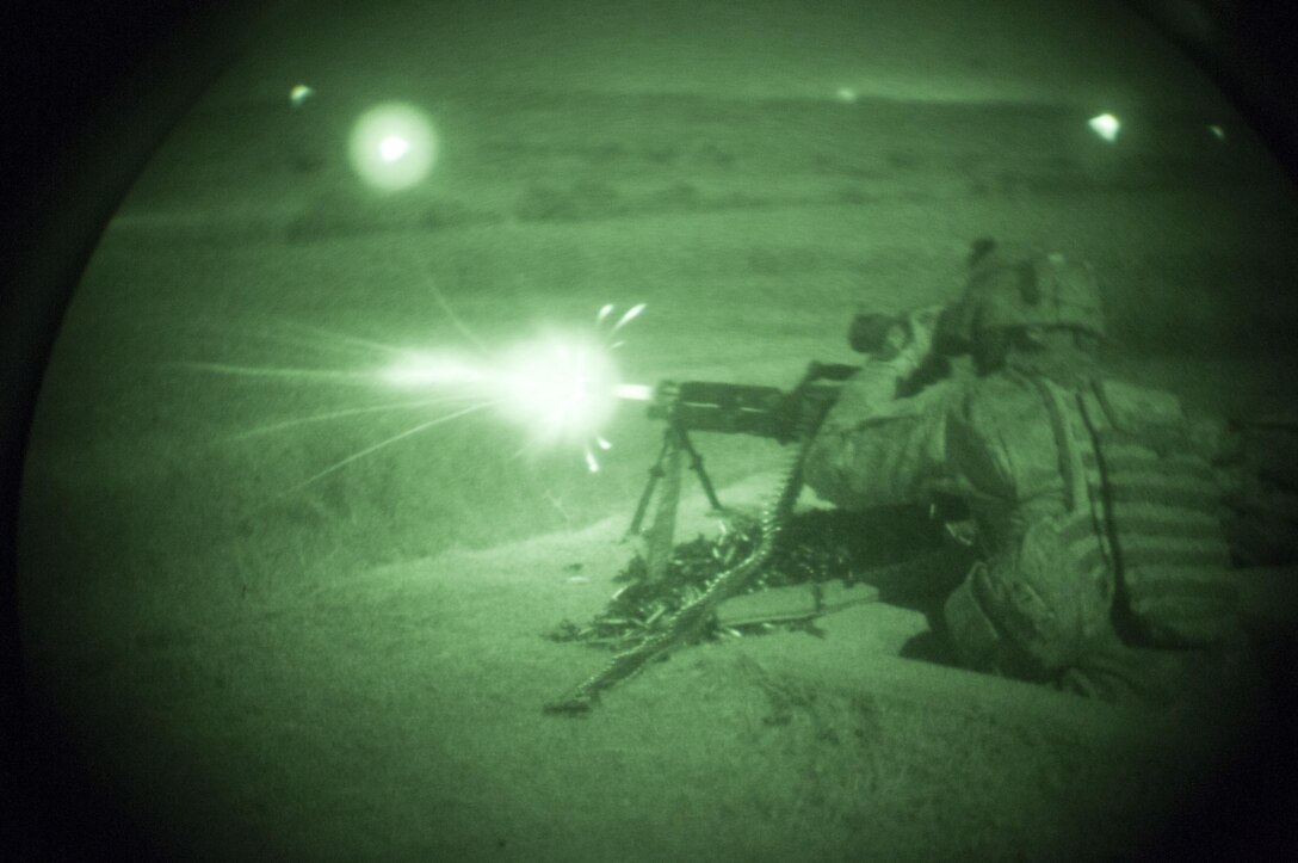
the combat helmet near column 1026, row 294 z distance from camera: 2.00 metres
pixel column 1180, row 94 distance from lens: 2.05 metres
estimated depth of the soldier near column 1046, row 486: 1.92 metres
